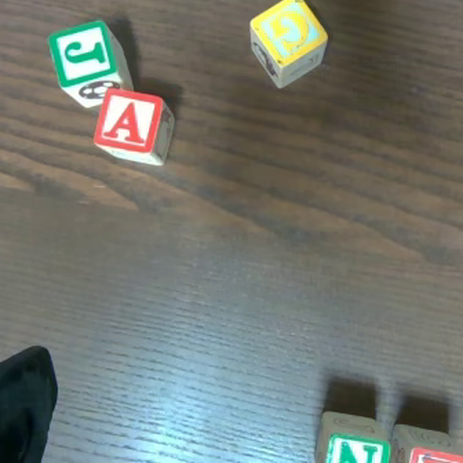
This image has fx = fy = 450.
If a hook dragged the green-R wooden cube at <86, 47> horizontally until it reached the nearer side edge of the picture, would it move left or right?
left
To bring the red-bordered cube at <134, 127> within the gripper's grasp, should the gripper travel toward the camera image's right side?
no
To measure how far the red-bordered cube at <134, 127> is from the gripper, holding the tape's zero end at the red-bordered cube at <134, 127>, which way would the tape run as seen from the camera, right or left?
right
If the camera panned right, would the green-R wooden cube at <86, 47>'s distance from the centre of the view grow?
yes
